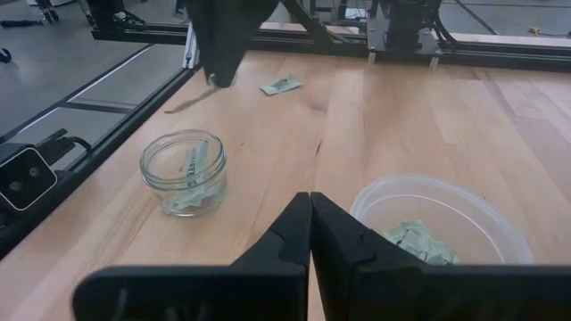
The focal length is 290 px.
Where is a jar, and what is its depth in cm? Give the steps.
Pixel: (183, 159)
Opposite edges: (183, 131), (183, 216)
Size in the image = 216 - 131 = 85 px
Actual size ≈ 7.9 cm
Distance = focal length * actual size / size in the image = 290 * 7.9 / 85 = 27.0 cm
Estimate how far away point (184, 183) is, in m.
0.234
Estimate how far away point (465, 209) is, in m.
0.204
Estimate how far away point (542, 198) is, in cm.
27.0
